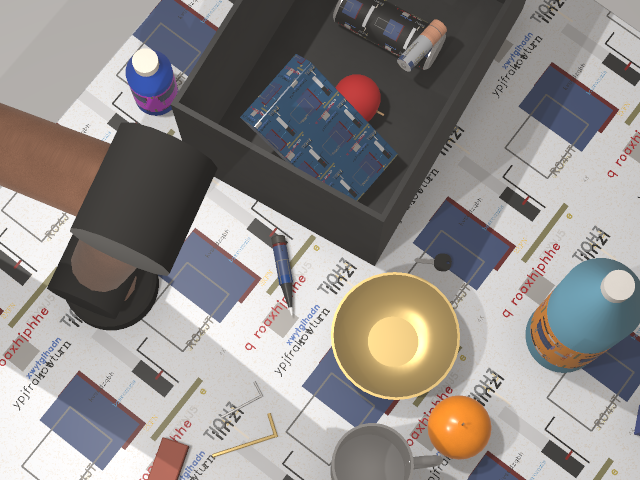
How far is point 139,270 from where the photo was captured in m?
1.595

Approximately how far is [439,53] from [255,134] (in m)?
0.251

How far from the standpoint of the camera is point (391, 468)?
157.4 centimetres

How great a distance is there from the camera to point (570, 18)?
67.18 inches

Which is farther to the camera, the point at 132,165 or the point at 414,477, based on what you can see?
the point at 414,477

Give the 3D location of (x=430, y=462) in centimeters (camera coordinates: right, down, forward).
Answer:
(12.1, 24.3, 148.7)

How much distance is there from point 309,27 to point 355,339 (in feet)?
1.308

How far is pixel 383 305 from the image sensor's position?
161.3 cm

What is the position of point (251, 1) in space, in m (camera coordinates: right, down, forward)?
(-0.076, -0.265, 1.512)

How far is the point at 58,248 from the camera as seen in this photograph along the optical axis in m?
1.636

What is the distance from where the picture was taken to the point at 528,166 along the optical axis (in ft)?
5.453

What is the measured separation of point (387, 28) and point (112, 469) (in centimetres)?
61.8

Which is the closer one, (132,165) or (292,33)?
(132,165)

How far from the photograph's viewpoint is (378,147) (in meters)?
1.604

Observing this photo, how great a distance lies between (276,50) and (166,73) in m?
0.165

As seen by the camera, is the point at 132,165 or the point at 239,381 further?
the point at 239,381

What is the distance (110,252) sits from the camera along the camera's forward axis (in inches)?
42.10

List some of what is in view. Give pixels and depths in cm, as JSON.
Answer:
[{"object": "can", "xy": [385, 26], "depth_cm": 164.6}]
